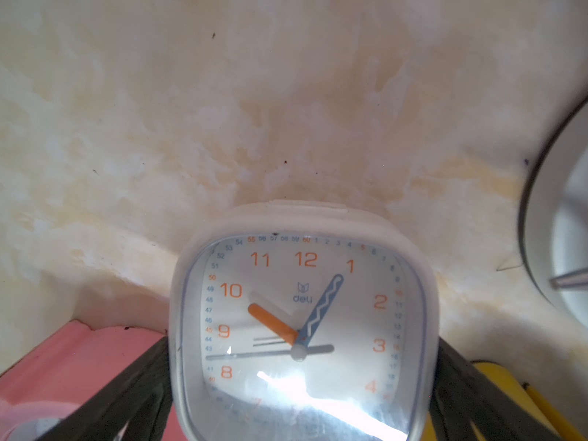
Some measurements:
1. what's the side-to-side gap from the fingers to the white alarm clock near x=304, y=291
That's 3 millimetres to the right.
2. In the wrist image, what vertical offset does the white alarm clock have from the end effector's pointing axis?
The white alarm clock is 27 millimetres up.
